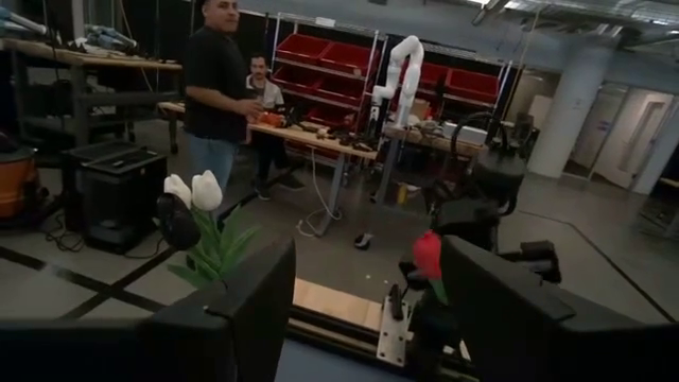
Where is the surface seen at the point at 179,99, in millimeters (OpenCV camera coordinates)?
(-1504, -881, 3174)

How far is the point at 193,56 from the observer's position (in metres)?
1.802

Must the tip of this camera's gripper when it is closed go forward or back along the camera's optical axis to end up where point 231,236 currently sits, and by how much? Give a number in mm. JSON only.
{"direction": "forward", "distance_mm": 314}

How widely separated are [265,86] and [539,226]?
11.260 ft

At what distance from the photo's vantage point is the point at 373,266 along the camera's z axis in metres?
2.479

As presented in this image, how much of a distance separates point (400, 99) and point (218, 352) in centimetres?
242.3

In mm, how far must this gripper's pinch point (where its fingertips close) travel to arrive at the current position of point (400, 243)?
2851

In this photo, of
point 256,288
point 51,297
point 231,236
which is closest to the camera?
point 256,288

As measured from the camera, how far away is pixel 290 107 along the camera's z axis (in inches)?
126.11

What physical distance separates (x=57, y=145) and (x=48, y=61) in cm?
70.8

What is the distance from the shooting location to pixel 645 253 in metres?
3.842

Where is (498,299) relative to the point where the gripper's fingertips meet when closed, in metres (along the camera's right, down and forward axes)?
(0.024, 0.004, -0.036)

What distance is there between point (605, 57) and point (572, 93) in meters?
0.578

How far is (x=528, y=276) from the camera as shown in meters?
0.076

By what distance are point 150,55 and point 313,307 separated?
410.9cm

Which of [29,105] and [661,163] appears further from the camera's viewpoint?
[661,163]

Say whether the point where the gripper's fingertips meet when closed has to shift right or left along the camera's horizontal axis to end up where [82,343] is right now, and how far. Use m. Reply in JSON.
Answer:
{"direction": "left", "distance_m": 0.037}

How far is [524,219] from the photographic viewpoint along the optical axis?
4098 millimetres

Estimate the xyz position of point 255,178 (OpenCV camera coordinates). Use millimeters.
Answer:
(-889, -157, 3530)

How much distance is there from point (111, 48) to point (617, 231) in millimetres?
6272

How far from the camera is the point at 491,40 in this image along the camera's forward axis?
15.207ft

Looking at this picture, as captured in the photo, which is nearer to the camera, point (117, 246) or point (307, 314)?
point (307, 314)

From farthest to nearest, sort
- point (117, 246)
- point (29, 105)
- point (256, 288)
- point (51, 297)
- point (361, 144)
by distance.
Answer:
1. point (29, 105)
2. point (361, 144)
3. point (117, 246)
4. point (51, 297)
5. point (256, 288)

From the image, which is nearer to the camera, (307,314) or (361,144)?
(307,314)

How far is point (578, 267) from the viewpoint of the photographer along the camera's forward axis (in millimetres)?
3159

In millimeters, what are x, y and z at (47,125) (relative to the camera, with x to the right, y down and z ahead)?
(-2571, -596, 2966)

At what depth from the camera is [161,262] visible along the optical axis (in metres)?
2.108
